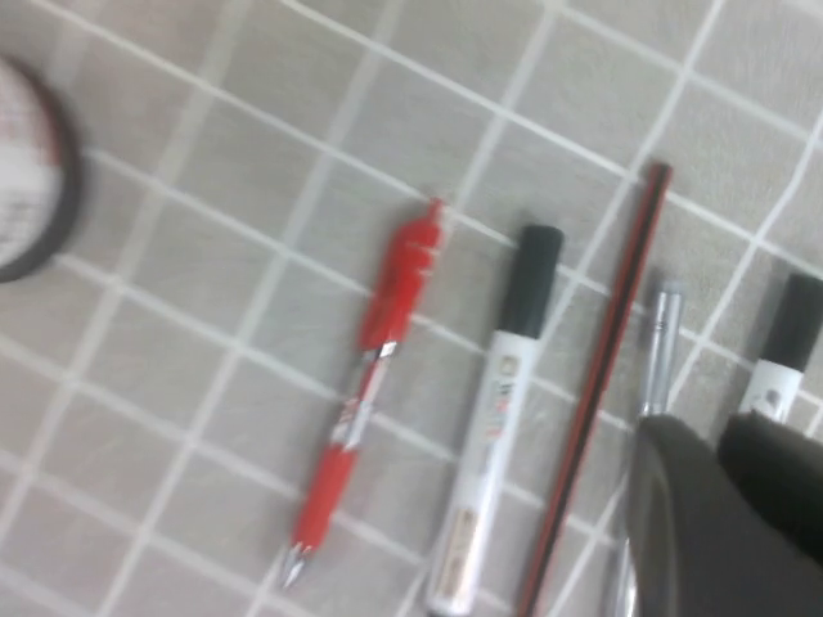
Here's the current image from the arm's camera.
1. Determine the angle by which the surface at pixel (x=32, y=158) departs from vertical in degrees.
39
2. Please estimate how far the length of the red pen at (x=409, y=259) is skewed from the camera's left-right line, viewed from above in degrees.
69
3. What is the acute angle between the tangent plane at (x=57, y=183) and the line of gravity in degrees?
7
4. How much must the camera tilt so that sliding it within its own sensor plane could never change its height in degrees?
4
